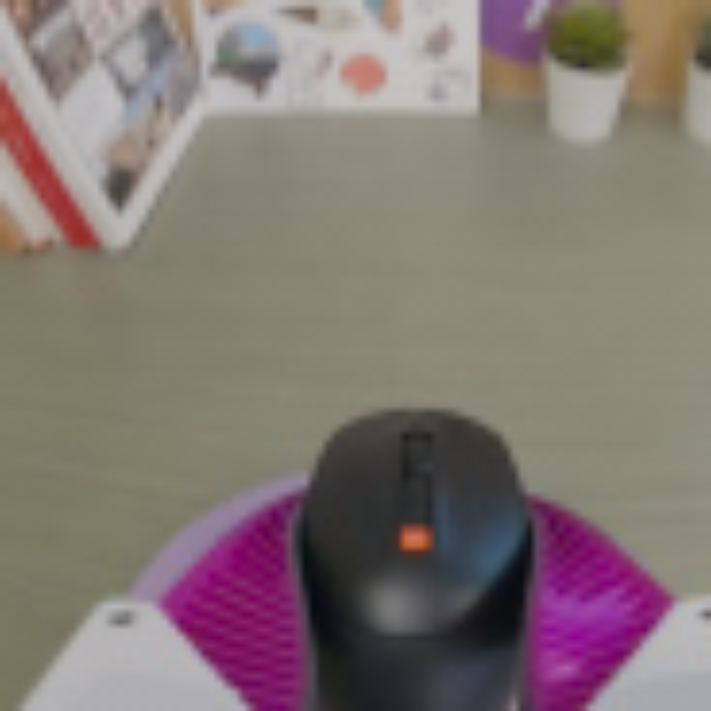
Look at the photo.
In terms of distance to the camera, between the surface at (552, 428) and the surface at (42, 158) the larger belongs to the surface at (42, 158).
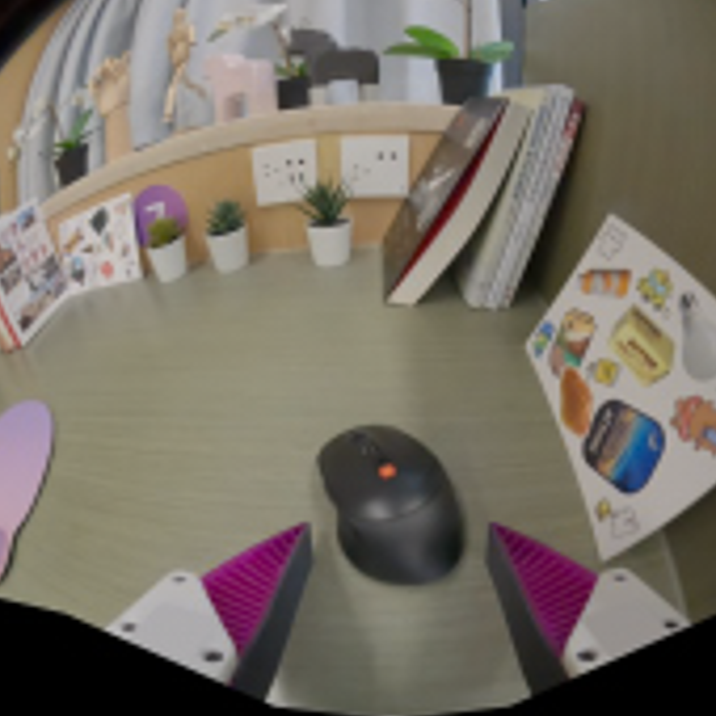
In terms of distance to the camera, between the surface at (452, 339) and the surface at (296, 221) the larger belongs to the surface at (296, 221).
